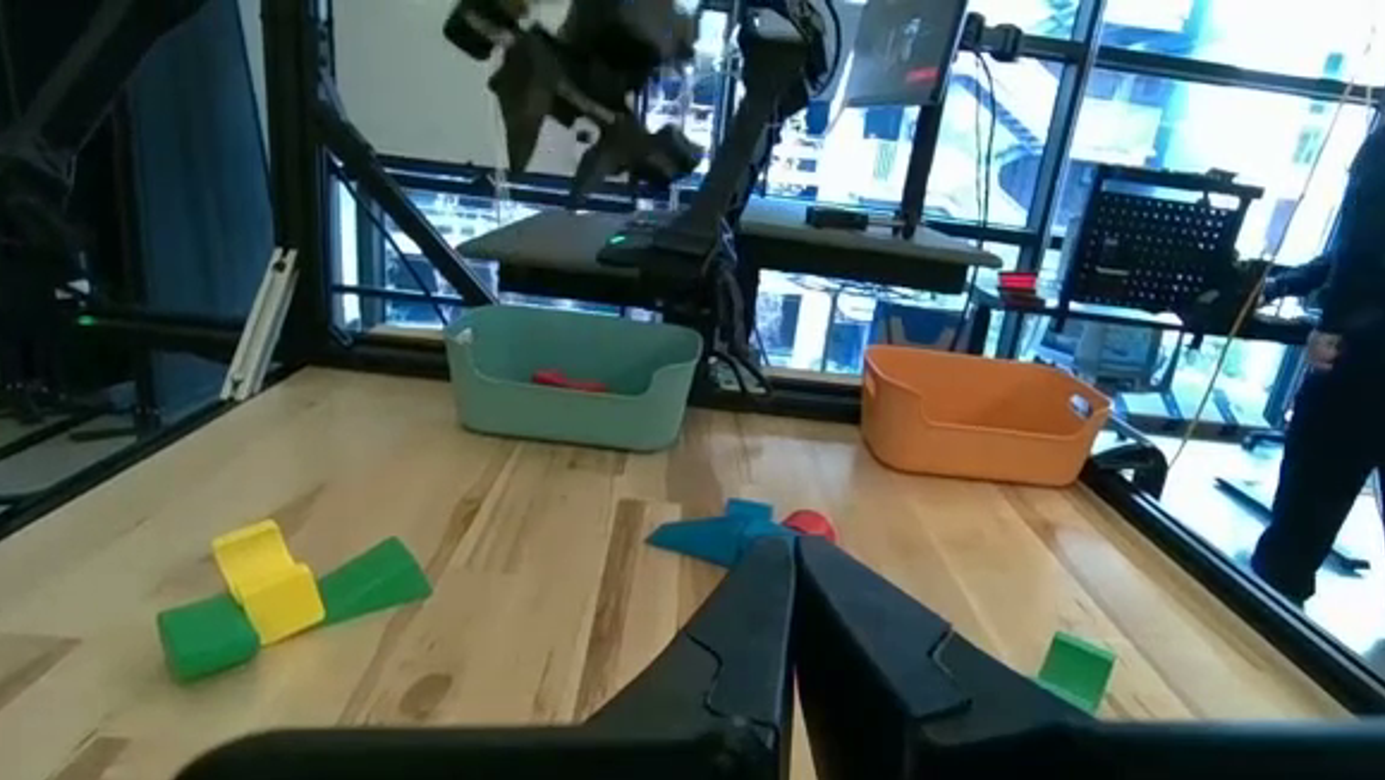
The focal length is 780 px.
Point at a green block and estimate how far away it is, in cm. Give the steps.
Position in the image: (209, 635)
Edges: (196, 603), (219, 671)
Size in the image = sqrt((219 - 196)^2 + (671 - 603)^2) = 72 px
True size: about 3.2 cm
Distance from the camera = focal length * true size / size in the image = 780 * 3.2 / 72 = 34.7 cm
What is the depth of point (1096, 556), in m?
0.558
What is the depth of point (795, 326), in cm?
343.9
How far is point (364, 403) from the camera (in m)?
0.657
